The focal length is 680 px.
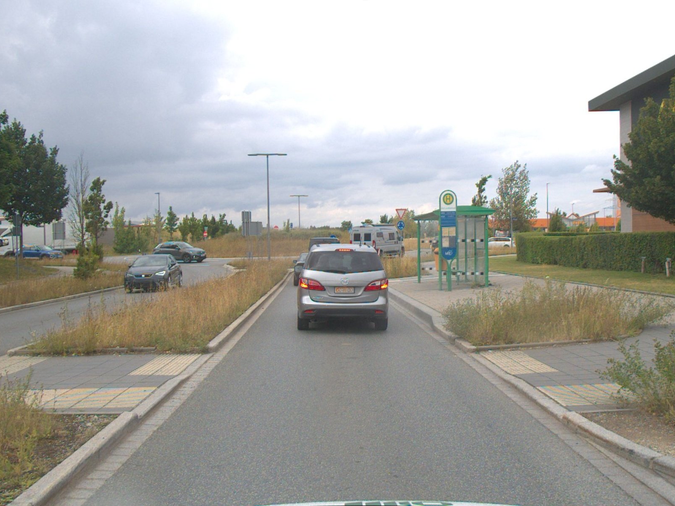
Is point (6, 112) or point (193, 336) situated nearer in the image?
point (193, 336)

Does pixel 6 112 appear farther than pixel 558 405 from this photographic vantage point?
Yes

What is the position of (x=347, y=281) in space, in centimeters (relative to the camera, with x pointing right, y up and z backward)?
(18, -48, -1215)

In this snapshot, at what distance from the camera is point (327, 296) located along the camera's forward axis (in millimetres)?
12213

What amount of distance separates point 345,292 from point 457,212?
9.48 m

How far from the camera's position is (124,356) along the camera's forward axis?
9.77 m

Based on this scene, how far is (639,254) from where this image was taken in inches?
969

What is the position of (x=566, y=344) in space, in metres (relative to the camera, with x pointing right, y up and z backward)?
(3.41, -1.30, -10.03)

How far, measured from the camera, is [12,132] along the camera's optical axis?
1639 inches

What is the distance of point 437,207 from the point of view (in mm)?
20853

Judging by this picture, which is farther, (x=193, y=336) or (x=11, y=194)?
(x=11, y=194)

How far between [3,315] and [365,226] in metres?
32.1

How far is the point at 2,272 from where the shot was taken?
36.7 metres

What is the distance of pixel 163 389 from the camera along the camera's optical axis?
23.7 feet

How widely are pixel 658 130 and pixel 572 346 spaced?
14.5 meters

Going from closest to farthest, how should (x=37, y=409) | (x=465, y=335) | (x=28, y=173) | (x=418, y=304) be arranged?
(x=37, y=409) < (x=465, y=335) < (x=418, y=304) < (x=28, y=173)

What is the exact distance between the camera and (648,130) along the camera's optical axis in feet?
71.8

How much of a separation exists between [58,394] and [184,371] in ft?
5.68

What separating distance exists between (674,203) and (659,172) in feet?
3.52

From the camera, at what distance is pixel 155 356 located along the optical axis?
9715 mm

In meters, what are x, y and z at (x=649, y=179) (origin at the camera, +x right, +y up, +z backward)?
(9.77, 2.20, -20.98)

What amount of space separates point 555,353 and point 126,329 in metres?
6.30

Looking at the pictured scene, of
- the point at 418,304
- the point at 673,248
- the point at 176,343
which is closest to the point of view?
the point at 176,343
